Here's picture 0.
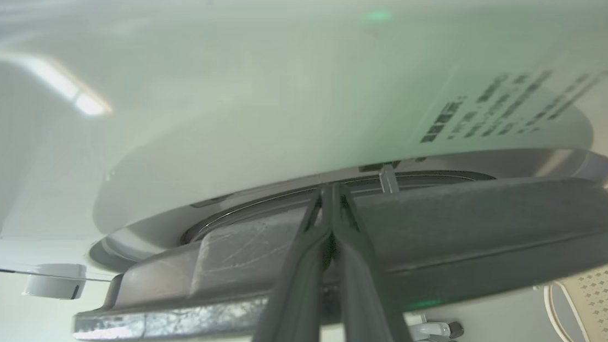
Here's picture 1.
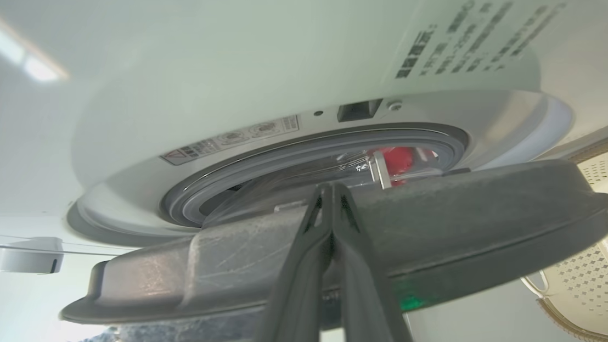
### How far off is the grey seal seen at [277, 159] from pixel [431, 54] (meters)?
About 0.11 meters apart.

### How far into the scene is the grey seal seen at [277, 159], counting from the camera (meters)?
The depth is 0.18 meters.

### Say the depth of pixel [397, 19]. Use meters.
Maybe 0.07 meters.

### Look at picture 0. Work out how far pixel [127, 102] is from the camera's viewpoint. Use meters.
0.07 meters.

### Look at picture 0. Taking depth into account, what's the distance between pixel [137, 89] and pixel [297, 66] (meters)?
The distance is about 0.04 meters.

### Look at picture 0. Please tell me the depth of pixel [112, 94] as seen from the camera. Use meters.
0.06 meters.

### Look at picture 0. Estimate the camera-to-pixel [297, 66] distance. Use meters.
Pixel [297, 66] sits about 0.06 meters away.

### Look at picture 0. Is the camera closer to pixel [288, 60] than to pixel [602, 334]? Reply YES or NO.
YES

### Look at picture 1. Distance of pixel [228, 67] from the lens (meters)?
About 0.08 meters from the camera.

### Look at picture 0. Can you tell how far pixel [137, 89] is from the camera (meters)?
It's roughly 0.06 meters from the lens.

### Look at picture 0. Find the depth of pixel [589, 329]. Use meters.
It's about 0.33 meters away.

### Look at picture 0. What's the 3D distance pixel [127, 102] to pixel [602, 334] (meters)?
Somewhere around 0.59 meters.

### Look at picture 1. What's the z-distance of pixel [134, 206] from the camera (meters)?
It's roughly 0.22 meters from the lens.

